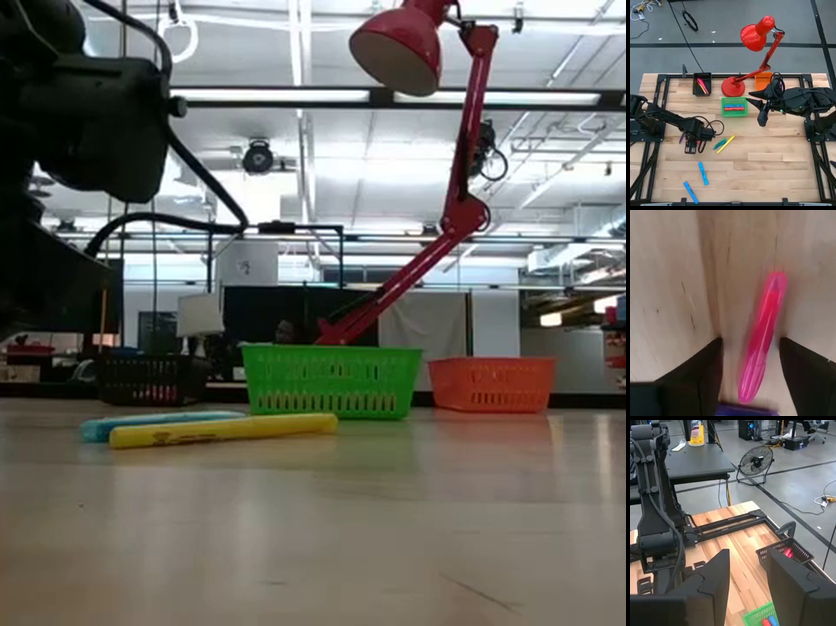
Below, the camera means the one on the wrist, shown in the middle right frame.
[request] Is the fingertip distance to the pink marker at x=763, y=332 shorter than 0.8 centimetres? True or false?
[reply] false
